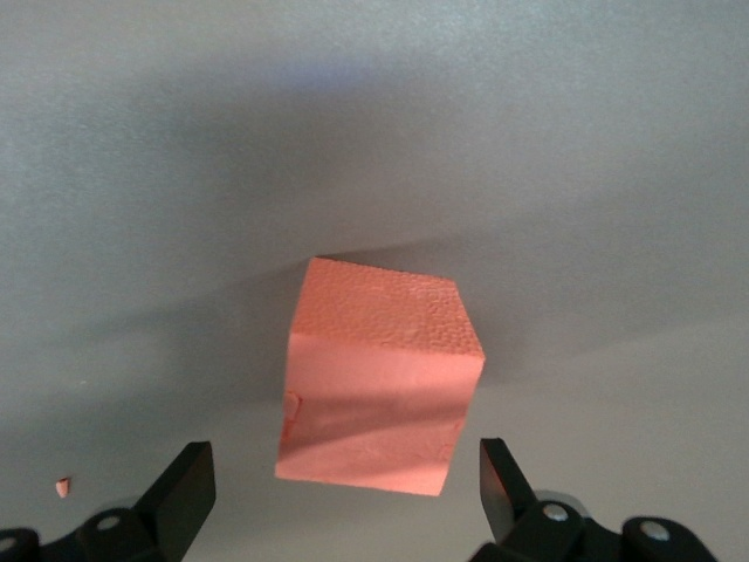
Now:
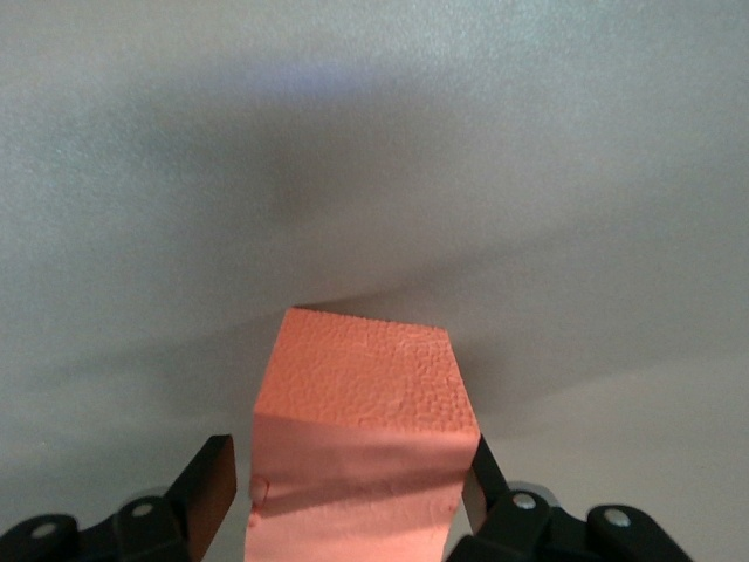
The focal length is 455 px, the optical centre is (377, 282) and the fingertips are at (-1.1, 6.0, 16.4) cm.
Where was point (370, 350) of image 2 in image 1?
[387, 293]
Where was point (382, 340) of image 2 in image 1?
[396, 285]
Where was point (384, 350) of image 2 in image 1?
[399, 293]
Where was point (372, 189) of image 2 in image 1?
[385, 159]
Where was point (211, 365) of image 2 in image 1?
[238, 311]
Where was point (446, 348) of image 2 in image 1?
[454, 294]
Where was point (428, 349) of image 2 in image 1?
[438, 294]
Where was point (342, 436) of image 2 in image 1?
[366, 355]
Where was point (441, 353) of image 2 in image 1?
[450, 297]
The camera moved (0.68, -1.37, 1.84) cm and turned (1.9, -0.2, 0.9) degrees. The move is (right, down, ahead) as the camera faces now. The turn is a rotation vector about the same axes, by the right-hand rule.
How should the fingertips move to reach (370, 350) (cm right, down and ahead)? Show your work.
Match in image 1: (387, 293)
Lens distortion: small
Without the rotation = (387, 293) rotated by (-1.9, 0.2, -0.9) degrees = (389, 308)
Parallax in y = 308 - 350 = -42 px
Pixels from centre = 308 - 282 = 26 px
Depth = (focal length · move down - pixels from centre · move ahead) / parallax = (455 · (-1.37) - 26 · 1.84) / (-42) = (-623.35 - 47.84) / (-42) = -671.19 / (-42) = 16.0 cm
Right of the camera = (x - centre x) · depth / focal length = (370 - 377) · 16.0 / 455 = -0.2 cm
Down from the camera = (y - centre y) · depth / focal length = (350 - 282) · 16.0 / 455 = 2.4 cm
From the fingertips = (right, down, depth) - fingertips = (-0.2, 2.4, 16.0) - (-1.1, 6.0, 16.4) = (0.9, -3.6, -0.4) cm
Between the fingers? no
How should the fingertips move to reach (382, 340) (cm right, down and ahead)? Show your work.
Match in image 1: (396, 285)
Lens distortion: small
Without the rotation = (396, 285) rotated by (-1.9, 0.2, -0.9) degrees = (398, 300)
Parallax in y = 300 - 340 = -40 px
Pixels from centre = 300 - 282 = 18 px
Depth = (focal length · move down - pixels from centre · move ahead) / parallax = (455 · (-1.37) - 18 · 1.84) / (-40) = (-623.35 - 33.12) / (-40) = -656.47 / (-40) = 16.4 cm
Right of the camera = (x - centre x) · depth / focal length = (382 - 377) · 16.4 / 455 = 0.2 cm
Down from the camera = (y - centre y) · depth / focal length = (340 - 282) · 16.4 / 455 = 2.1 cm
From the fingertips = (right, down, depth) - fingertips = (0.2, 2.1, 16.4) - (-1.1, 6.0, 16.4) = (1.3, -3.9, 0.0) cm
Between the fingers? no
